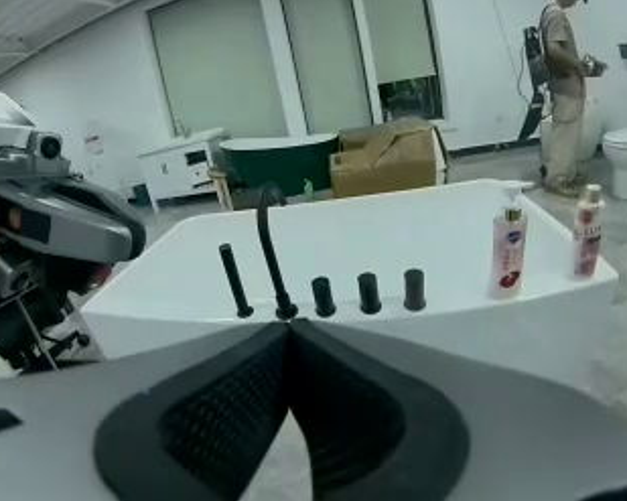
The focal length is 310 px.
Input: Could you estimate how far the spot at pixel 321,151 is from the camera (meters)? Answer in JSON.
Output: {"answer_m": 2.75}
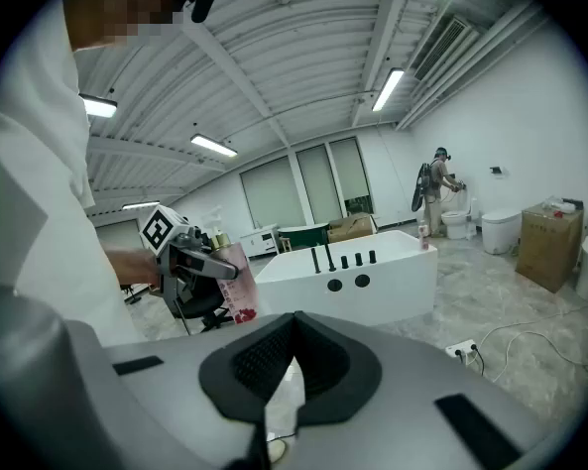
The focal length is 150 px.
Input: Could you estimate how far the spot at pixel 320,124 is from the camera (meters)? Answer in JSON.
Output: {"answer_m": 3.13}
